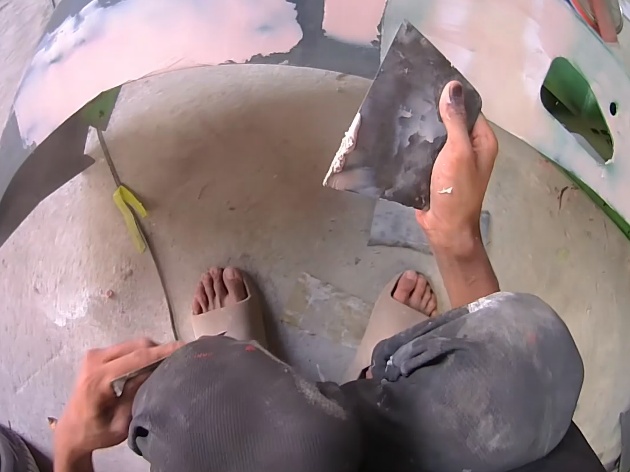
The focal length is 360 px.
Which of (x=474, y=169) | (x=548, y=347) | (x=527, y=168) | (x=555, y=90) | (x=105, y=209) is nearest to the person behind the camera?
(x=548, y=347)

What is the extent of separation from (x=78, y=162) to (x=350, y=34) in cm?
50.4

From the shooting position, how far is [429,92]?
0.26m

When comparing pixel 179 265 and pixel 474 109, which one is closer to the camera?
pixel 474 109

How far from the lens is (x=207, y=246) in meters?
0.59

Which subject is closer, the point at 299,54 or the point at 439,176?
the point at 439,176

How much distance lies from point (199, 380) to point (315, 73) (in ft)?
1.77

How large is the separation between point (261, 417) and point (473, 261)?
0.23 metres

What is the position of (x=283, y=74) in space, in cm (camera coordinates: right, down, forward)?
(-5.1, -27.1, 55.8)

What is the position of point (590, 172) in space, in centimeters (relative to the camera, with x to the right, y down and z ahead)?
(32.9, -7.3, 32.7)

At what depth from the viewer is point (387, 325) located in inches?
22.52

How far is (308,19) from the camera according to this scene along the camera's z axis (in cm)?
28.5

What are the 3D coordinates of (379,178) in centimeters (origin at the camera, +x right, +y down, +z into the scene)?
(5.1, -4.5, 27.8)

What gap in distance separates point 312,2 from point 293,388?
0.31m

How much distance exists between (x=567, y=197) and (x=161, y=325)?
878 millimetres

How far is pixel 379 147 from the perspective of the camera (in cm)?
26.8

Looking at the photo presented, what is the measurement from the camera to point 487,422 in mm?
158

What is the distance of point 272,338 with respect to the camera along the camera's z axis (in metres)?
0.62

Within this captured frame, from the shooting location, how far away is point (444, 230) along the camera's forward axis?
0.28 m

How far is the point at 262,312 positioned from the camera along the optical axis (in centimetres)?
61.3

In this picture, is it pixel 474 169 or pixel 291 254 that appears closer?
pixel 474 169

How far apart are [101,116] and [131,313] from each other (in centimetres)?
36.1

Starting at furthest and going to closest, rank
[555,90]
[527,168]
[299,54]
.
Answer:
[527,168] → [555,90] → [299,54]
